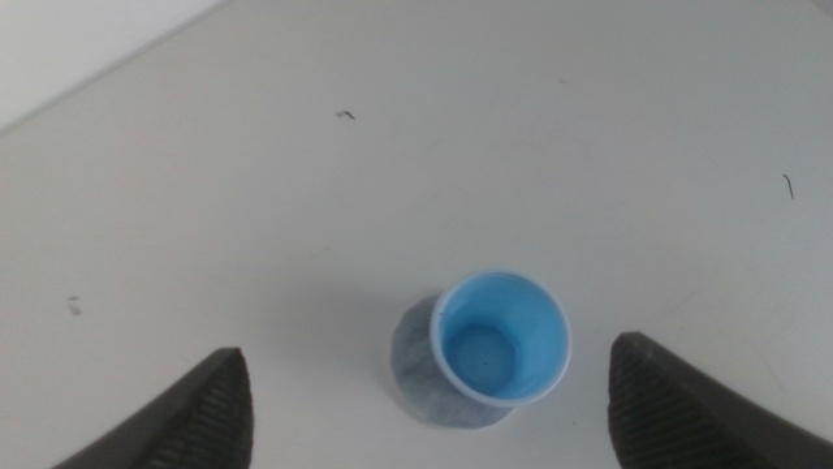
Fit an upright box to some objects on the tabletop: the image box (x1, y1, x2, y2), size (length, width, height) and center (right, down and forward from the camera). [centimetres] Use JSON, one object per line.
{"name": "blue cup", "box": [430, 271, 571, 408], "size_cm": [7.8, 6.8, 5.9], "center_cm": [5.1, 6.7, 36.3]}

